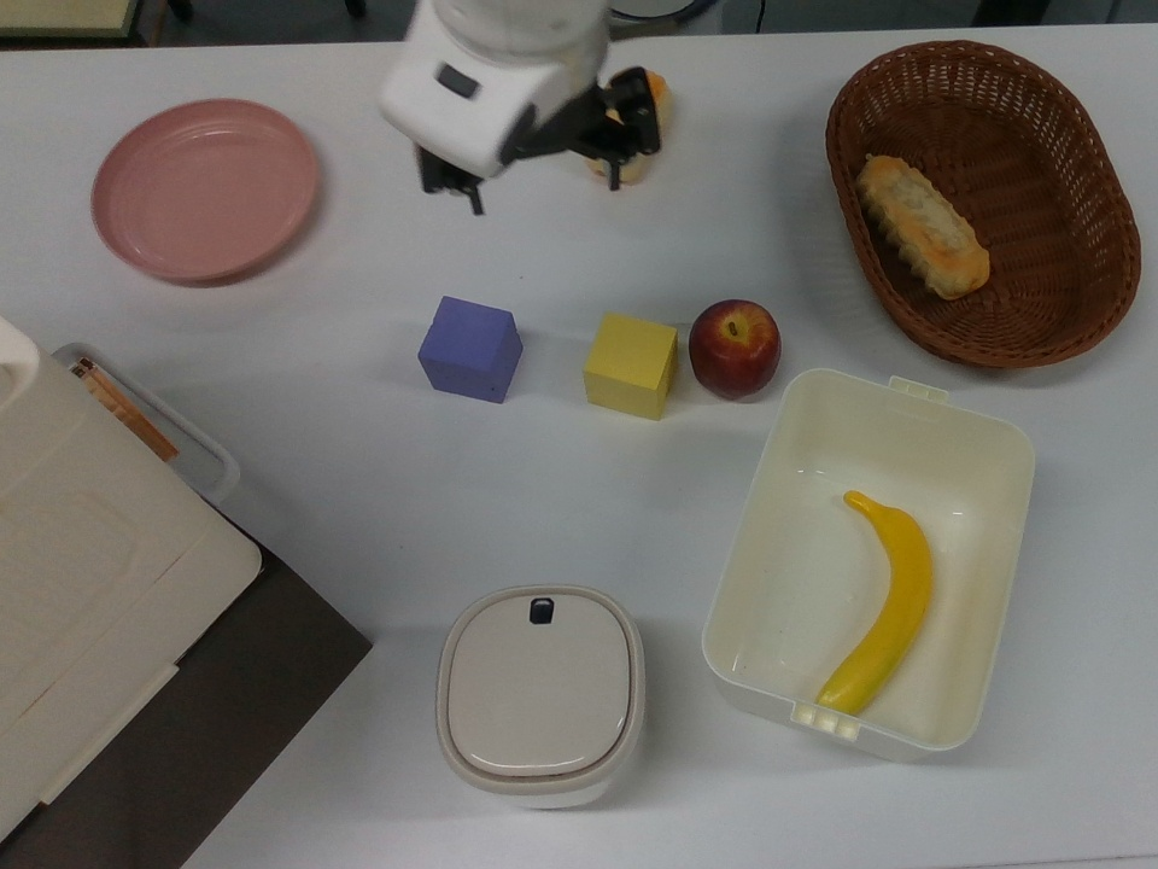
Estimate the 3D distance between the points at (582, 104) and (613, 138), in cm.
10.6
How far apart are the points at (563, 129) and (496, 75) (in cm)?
8.2
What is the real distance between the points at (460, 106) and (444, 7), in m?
0.045
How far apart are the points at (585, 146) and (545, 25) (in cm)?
16.0
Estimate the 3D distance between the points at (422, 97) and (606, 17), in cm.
9.9
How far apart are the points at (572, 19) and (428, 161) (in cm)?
17.2
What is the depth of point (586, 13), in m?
0.512
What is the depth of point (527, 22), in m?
0.496
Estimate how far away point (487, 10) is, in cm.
48.9
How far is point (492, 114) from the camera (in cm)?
52.2
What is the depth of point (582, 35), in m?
0.520
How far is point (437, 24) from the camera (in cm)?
52.2
